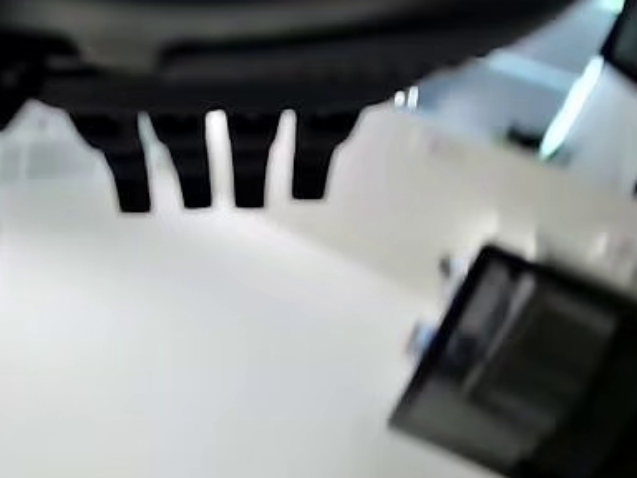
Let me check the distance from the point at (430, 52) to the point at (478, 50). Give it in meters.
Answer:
about 0.006 m
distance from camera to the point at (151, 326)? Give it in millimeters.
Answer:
about 1212 mm
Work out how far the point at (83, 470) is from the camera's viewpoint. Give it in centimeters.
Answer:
about 85.3 cm
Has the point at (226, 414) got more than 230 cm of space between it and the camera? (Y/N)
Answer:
N
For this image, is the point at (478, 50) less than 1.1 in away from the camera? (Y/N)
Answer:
N
